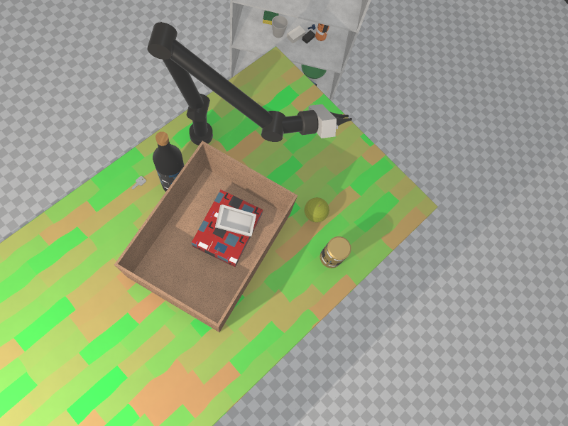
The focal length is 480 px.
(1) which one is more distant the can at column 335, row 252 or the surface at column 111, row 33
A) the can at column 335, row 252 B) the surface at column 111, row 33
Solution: B
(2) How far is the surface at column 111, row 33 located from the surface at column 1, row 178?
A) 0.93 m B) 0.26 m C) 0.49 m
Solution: A
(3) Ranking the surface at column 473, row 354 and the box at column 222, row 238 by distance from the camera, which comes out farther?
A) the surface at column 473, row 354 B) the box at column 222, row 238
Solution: A
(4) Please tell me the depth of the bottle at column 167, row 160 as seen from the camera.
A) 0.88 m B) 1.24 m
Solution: B
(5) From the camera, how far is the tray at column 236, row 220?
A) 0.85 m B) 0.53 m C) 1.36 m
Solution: C
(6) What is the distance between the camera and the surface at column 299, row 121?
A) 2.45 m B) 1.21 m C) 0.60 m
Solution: B
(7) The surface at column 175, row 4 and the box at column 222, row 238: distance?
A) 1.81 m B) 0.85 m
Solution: A
